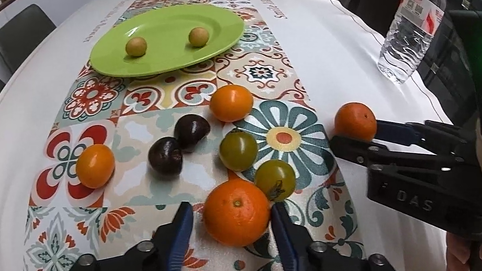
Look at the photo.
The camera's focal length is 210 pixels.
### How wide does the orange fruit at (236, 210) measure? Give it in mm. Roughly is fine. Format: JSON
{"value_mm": 37}

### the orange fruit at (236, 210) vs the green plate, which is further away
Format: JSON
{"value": "green plate"}

